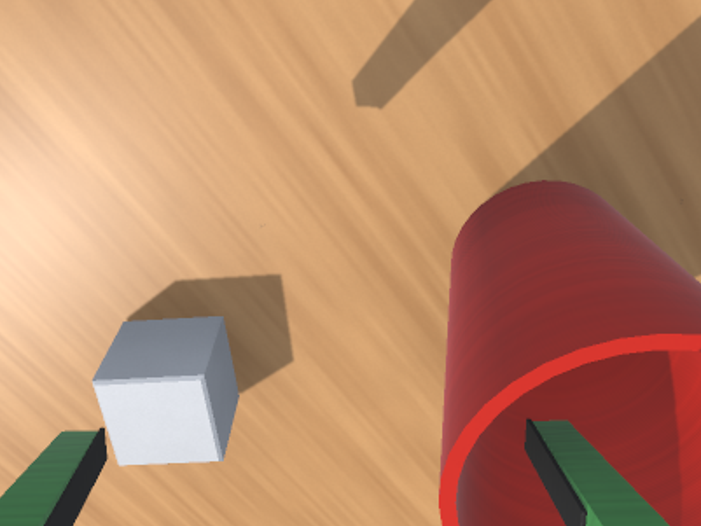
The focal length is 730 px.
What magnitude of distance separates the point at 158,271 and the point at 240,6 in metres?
0.077

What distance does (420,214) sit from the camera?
19.5 cm

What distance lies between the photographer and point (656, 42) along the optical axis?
17.3 centimetres

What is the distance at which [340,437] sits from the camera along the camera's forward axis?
0.234 m

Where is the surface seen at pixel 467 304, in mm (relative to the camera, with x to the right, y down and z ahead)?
(25, 9, 155)

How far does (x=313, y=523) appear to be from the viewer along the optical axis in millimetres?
253

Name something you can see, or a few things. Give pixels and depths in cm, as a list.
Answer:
- cube (168, 390): 18.9 cm
- cup (640, 411): 17.3 cm

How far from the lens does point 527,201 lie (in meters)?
0.177

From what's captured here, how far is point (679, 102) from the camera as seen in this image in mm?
179

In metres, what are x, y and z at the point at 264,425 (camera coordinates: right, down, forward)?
(-0.027, 0.052, 0.232)

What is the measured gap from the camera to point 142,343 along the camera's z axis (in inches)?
7.96

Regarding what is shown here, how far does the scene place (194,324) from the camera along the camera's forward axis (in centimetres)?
20.9
